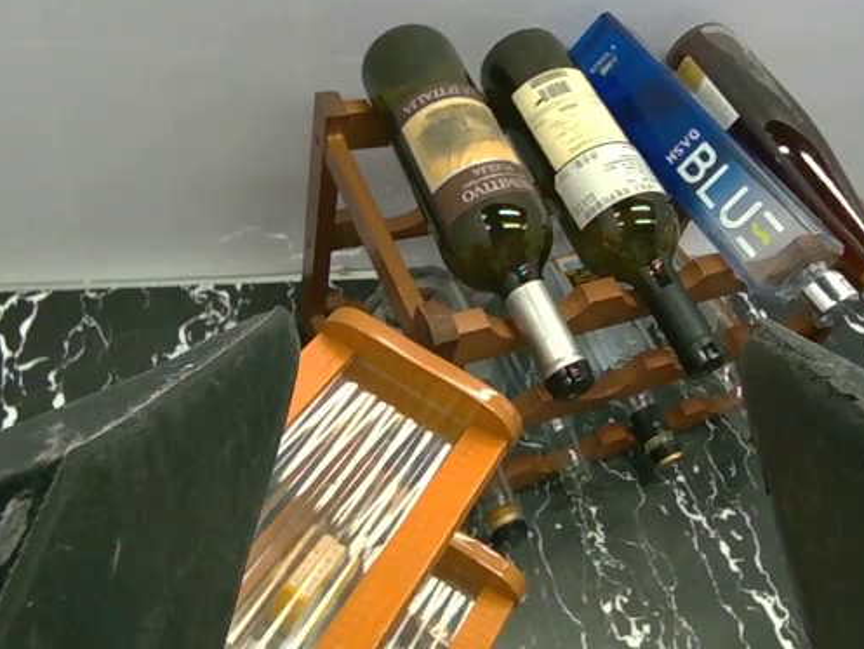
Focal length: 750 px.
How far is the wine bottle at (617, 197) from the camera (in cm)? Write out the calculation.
True size ≈ 7.2 cm
Endpoints: (565, 233), (653, 174)
Size in pixels = √((653 - 565)² + (233 - 174)²) = 106 px
Distance = focal length × true size / size in pixels = 750 × 7.2 / 106 = 50.9 cm
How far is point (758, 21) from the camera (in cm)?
72.6
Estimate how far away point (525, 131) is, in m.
0.551
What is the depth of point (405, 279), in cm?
46.2
